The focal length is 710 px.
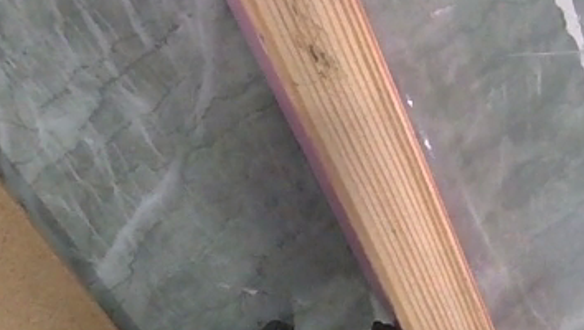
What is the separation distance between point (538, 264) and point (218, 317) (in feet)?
0.244

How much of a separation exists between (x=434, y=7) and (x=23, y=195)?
8.2cm

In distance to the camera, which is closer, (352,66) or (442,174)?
(352,66)

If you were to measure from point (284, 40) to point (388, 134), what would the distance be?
25mm

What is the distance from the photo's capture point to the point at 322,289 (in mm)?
149

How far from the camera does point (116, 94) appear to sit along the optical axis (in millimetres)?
129

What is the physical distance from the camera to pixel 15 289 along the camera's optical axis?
5.14 inches

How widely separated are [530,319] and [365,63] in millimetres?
80

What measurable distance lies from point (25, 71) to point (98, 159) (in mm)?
18

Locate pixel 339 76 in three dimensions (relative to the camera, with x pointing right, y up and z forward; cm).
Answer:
(0.8, 1.5, 12.5)

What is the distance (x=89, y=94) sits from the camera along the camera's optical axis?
0.420ft

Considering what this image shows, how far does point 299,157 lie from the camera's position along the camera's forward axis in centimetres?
14.0

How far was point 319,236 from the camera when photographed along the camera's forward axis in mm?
145

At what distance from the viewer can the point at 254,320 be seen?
0.147 m

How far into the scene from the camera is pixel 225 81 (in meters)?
0.132

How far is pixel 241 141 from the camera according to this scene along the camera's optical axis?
13.6 centimetres

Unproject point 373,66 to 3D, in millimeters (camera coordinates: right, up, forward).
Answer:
(15, 17, 128)

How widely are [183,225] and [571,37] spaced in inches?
3.43

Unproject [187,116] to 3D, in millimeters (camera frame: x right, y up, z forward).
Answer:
(-18, 8, 133)
